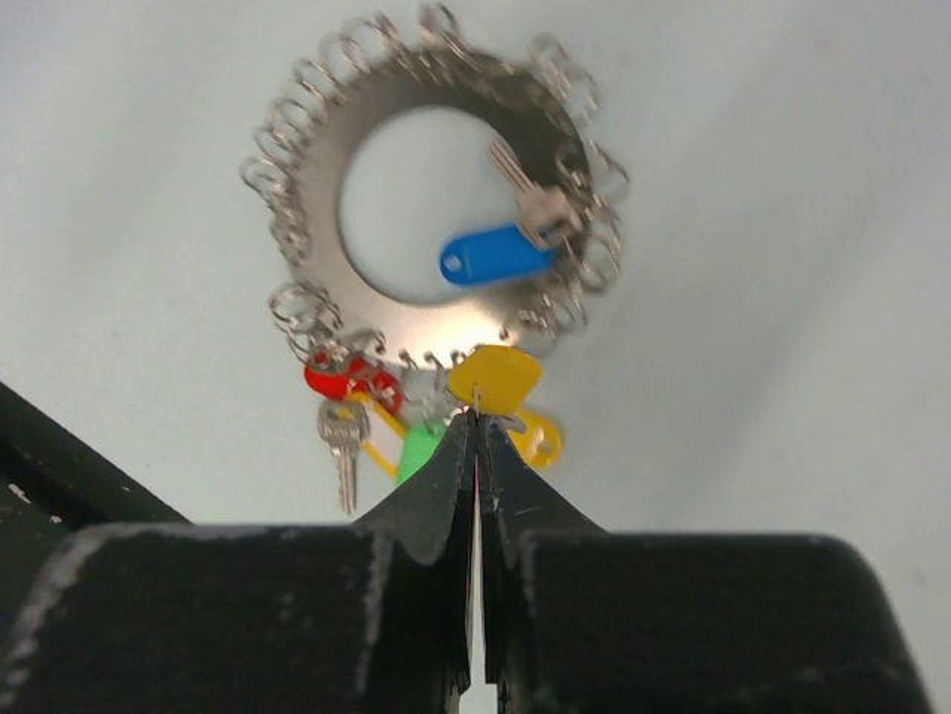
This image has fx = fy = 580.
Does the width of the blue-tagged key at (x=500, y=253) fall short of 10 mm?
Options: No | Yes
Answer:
No
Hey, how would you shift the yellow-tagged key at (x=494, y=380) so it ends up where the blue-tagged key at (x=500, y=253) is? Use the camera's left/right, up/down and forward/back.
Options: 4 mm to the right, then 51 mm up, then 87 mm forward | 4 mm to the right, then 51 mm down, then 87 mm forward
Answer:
4 mm to the right, then 51 mm up, then 87 mm forward
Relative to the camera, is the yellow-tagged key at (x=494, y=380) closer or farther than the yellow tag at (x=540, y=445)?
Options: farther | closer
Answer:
closer
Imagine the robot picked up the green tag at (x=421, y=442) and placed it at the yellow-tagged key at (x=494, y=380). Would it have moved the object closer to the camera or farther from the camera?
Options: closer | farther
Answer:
closer
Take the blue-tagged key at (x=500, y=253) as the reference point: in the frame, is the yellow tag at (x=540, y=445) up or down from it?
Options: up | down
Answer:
down
